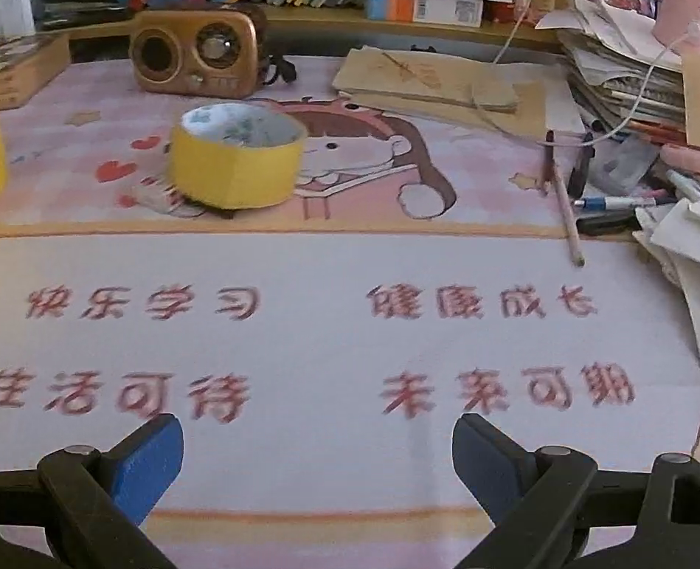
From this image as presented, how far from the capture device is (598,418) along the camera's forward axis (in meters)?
0.248

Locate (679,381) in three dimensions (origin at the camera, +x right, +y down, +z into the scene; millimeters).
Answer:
(186, 53, 267)

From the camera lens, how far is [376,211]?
37.0 cm

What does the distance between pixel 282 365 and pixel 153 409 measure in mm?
66

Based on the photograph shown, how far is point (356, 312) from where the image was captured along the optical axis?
295 mm

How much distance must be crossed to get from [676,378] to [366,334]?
0.179 metres

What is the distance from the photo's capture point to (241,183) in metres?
0.338

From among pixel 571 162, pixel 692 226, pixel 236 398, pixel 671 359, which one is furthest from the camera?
pixel 571 162

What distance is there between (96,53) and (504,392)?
693mm

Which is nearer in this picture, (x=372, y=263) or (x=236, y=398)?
(x=236, y=398)

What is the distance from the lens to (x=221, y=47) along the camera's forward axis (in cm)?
46.0

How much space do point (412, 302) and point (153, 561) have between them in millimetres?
254

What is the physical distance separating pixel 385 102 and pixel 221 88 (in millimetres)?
157

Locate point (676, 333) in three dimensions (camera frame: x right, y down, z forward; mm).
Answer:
(201, 29, 295)

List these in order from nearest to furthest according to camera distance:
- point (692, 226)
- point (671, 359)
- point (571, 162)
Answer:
point (671, 359)
point (692, 226)
point (571, 162)

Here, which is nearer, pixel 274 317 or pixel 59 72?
pixel 274 317

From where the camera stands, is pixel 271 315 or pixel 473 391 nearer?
pixel 473 391

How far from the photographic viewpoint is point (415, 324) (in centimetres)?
29.1

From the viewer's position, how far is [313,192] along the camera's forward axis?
15.08 inches

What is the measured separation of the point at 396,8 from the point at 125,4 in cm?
36.1

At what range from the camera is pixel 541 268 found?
0.335 meters

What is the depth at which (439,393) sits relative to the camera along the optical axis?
0.841 ft

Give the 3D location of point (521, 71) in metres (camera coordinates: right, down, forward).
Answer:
(0.200, -0.245, 0.584)
